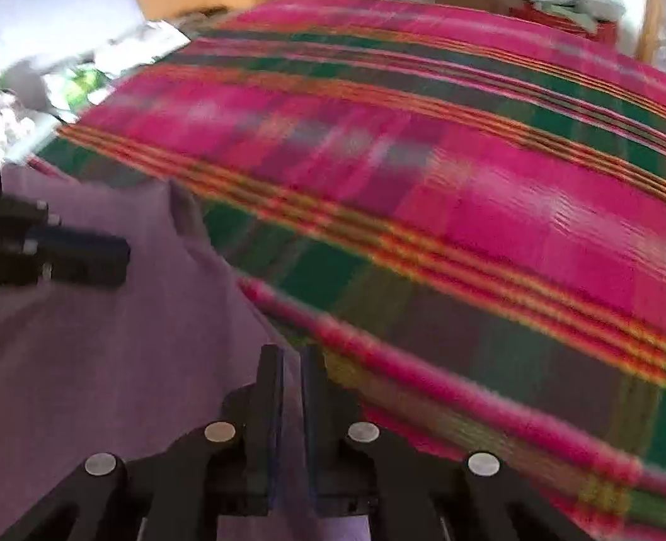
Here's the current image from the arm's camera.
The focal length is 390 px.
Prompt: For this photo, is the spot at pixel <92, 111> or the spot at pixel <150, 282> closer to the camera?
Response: The spot at pixel <150, 282>.

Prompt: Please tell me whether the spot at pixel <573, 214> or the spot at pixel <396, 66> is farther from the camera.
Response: The spot at pixel <396, 66>.

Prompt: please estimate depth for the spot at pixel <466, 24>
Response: Approx. 376 mm.

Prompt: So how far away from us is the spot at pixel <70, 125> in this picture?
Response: Approx. 378 mm.

